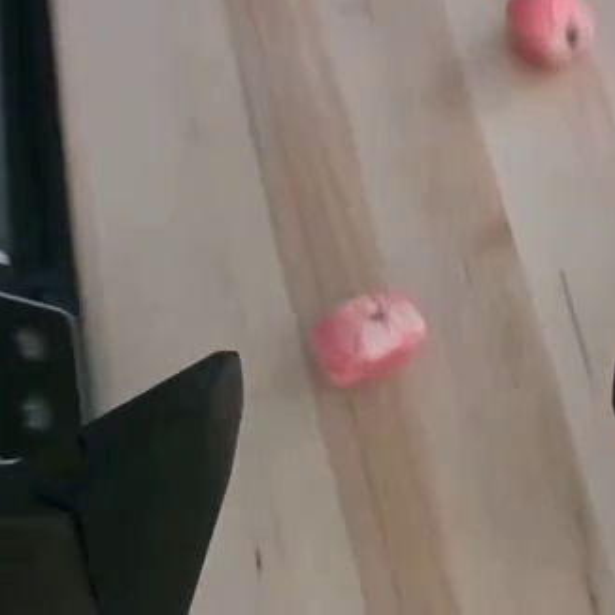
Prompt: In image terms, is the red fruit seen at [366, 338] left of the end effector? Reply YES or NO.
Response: YES

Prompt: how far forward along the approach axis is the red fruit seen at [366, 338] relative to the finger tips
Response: about 6.1 cm

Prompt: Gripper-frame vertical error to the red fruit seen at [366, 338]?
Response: down: 2.2 cm

